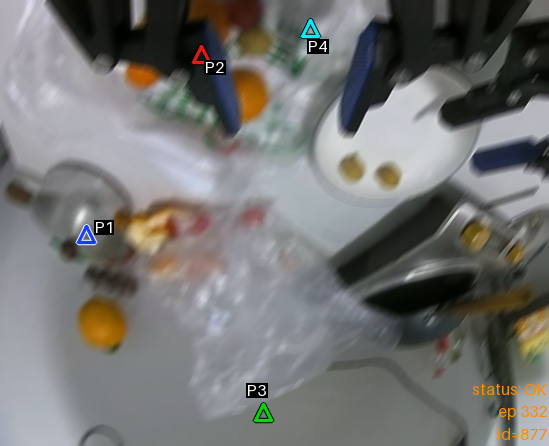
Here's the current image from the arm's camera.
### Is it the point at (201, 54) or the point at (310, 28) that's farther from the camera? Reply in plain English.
The point at (310, 28) is the more distant one.

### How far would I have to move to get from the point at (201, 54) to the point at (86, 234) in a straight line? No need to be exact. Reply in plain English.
The distance is about 13 in.

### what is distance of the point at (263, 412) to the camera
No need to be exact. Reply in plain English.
19 in from the camera.

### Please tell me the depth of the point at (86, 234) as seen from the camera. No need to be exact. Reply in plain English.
11 in.

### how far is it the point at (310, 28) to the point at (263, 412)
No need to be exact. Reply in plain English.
About 26 in apart.

